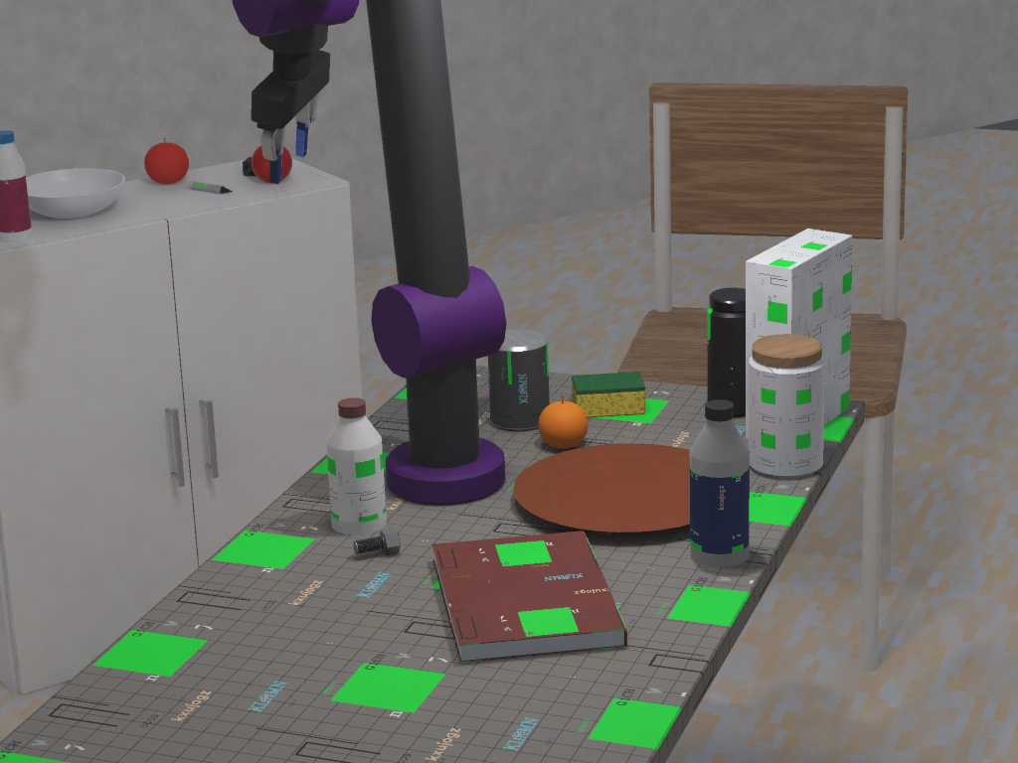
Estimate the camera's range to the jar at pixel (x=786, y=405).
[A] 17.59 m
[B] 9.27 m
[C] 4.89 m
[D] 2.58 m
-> [D] 2.58 m
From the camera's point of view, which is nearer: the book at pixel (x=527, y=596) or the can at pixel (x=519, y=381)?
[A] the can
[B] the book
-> [B] the book
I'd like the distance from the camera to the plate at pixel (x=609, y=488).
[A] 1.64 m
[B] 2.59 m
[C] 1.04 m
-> [B] 2.59 m
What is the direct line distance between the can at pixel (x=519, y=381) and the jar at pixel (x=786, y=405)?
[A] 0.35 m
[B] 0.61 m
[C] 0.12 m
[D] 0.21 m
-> [A] 0.35 m
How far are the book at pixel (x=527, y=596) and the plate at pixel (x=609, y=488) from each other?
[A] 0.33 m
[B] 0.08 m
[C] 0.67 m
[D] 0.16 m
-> [A] 0.33 m
